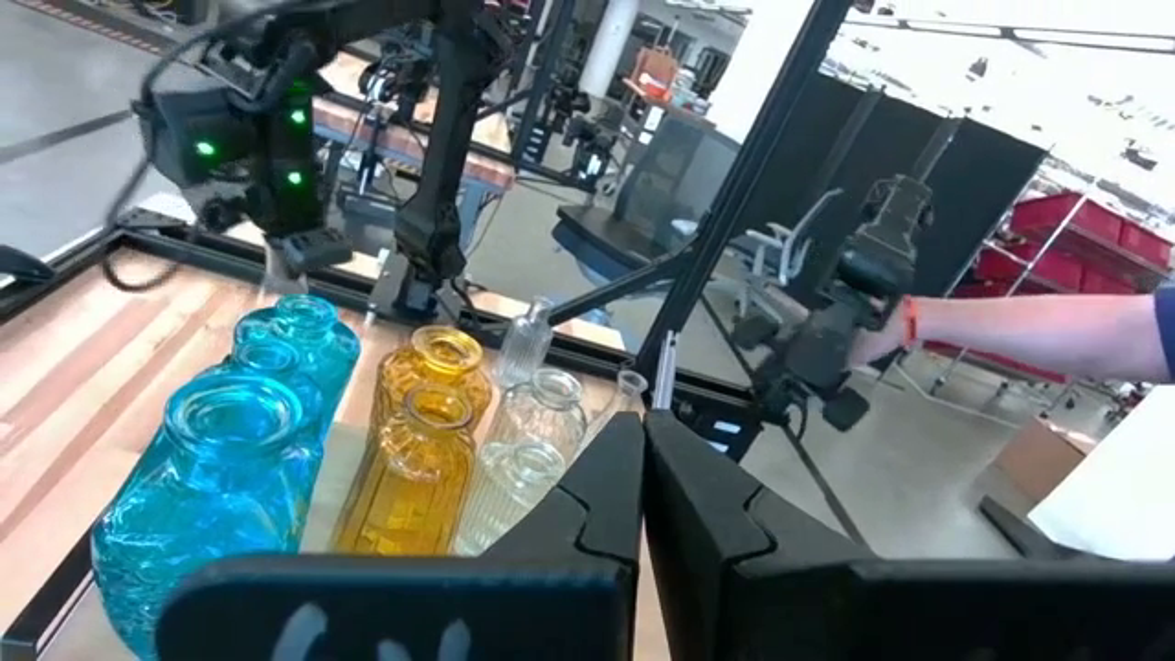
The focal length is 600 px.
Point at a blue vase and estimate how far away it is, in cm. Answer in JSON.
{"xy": [206, 511], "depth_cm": 22.0}
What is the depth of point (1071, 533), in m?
2.963
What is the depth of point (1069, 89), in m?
3.525
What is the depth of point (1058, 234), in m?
3.713
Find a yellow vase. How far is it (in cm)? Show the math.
Pixel: (401, 511)
Opposite edges: (363, 460), (464, 493)
Apparent span = √((464 - 363)² + (493 - 460)²) = 106 px
Actual span ≈ 5.5 cm
Depth = focal length × actual span / apparent span = 600 × 5.5 / 106 = 31.1 cm
